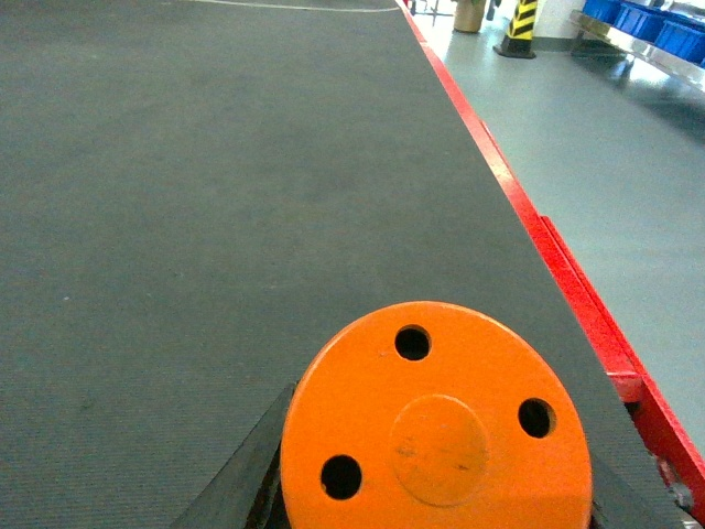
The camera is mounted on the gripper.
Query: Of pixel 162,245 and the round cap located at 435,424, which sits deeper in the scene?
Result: pixel 162,245
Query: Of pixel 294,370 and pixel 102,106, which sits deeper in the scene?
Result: pixel 102,106
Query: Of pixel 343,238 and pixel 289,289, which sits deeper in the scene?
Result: pixel 343,238
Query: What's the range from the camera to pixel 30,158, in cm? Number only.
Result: 52.4
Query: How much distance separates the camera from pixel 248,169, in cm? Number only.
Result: 54.1
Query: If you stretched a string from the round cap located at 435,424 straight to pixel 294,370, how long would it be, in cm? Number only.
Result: 27.0
